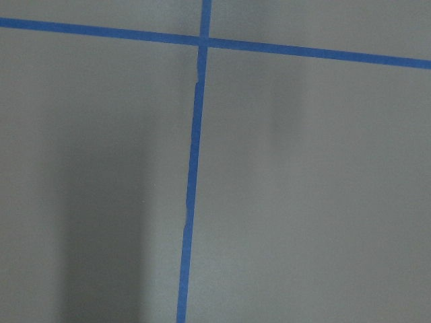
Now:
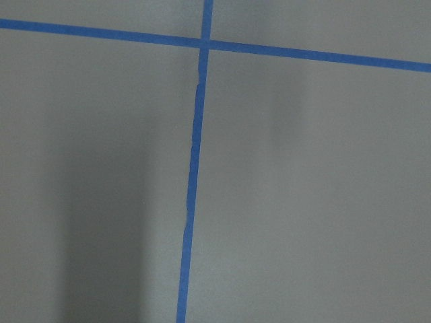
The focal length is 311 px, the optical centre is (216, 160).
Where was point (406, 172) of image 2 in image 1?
[406, 170]
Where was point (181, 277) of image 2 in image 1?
[181, 276]
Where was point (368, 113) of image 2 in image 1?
[368, 110]
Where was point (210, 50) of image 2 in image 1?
[209, 48]
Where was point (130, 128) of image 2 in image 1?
[130, 126]
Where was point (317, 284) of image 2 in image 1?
[317, 282]
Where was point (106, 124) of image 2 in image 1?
[105, 123]
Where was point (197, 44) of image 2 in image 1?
[196, 42]
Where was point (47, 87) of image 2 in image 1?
[45, 86]
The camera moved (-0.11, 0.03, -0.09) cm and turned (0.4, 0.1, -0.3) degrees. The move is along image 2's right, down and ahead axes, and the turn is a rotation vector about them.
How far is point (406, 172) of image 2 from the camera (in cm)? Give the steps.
In image 1: (406, 170)
Lens distortion: small
Without the rotation = (406, 170) rotated by (-0.4, -0.1, 0.3) degrees = (405, 173)
Parallax in x = 405 - 406 = -1 px, too small to triangulate
Depth ~ 35.9 cm
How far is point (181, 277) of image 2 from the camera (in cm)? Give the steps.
In image 1: (181, 276)
Lens distortion: small
Without the rotation = (181, 276) rotated by (-0.4, -0.1, 0.3) degrees = (180, 278)
Parallax in x = 180 - 181 = -1 px, too small to triangulate
Depth ~ 34.4 cm
